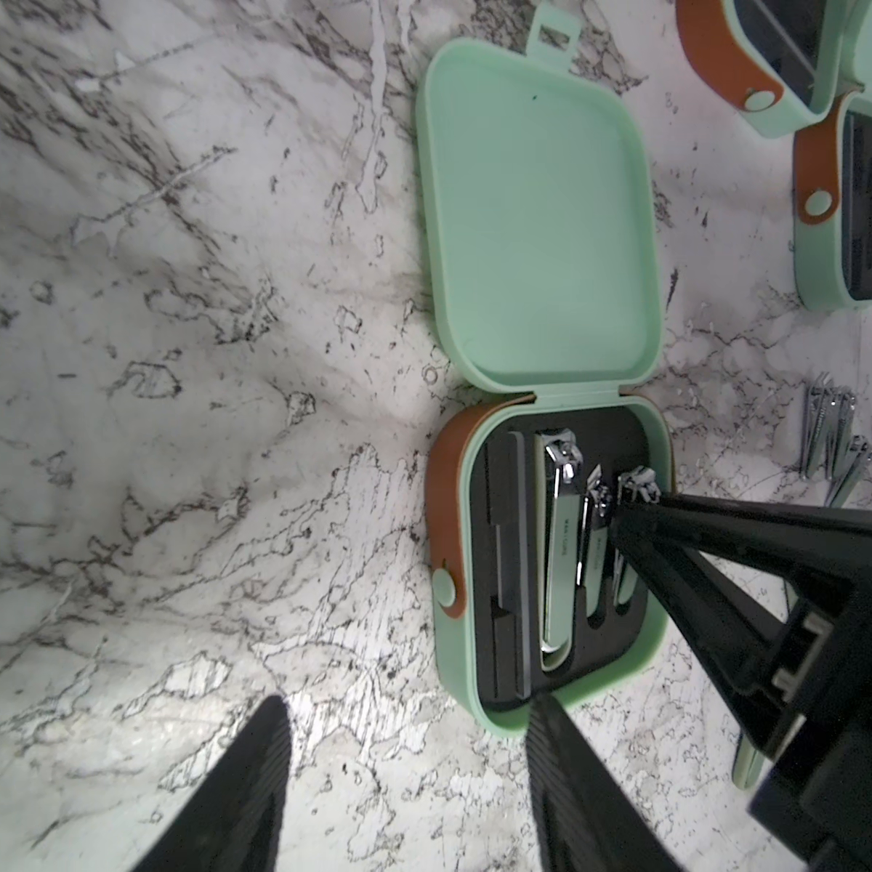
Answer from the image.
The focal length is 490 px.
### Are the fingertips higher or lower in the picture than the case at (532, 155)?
lower

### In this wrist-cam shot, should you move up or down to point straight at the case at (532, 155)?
up

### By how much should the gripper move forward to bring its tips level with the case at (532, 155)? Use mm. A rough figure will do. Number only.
138

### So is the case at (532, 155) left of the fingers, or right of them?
right

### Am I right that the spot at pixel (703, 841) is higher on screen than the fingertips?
no

